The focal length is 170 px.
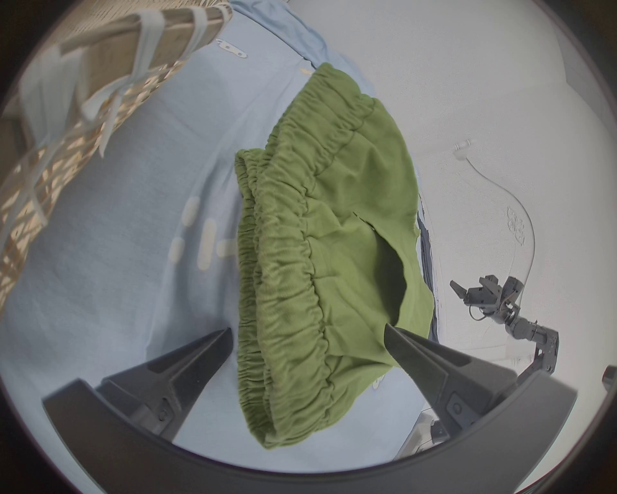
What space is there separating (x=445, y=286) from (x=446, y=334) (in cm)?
26.8

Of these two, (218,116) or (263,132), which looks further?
(263,132)

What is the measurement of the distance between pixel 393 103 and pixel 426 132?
1.309ft

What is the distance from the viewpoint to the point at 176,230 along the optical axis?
6.5 cm

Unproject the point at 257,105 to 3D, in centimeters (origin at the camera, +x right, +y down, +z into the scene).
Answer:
(-4.7, -13.2, 12.3)

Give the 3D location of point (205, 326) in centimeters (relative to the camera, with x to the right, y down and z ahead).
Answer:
(-4.8, 3.7, 6.5)

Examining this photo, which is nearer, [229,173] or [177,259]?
[177,259]

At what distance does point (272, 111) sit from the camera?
13.7 centimetres

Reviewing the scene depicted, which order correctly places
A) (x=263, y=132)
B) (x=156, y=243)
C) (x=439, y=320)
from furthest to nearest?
1. (x=439, y=320)
2. (x=263, y=132)
3. (x=156, y=243)

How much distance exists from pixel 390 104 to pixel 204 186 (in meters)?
1.763

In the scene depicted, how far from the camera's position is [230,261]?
8.3 centimetres

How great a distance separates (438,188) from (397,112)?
2.786ft

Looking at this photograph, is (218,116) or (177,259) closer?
(177,259)

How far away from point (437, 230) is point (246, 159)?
1166 mm

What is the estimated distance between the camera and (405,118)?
1174mm

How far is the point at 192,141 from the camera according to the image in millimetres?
77

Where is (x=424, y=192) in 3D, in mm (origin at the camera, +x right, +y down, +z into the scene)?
(828, -388, 1008)

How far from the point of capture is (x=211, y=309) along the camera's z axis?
0.070m

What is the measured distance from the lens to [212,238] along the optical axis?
0.078 metres

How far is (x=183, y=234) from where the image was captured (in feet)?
0.221

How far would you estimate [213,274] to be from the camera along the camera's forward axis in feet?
0.246

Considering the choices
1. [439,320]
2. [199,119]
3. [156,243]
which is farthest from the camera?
[439,320]

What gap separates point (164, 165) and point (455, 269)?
3.764 ft
